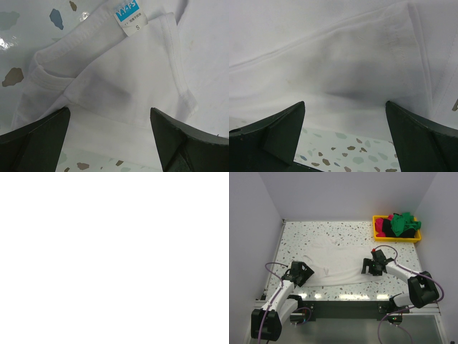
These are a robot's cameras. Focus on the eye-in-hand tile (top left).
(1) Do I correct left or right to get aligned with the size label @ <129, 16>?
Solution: Right.
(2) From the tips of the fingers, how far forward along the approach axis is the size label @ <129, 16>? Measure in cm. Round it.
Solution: 6 cm.
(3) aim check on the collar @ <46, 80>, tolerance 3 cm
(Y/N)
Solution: N.
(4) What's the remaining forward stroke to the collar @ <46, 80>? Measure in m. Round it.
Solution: 0.01 m.
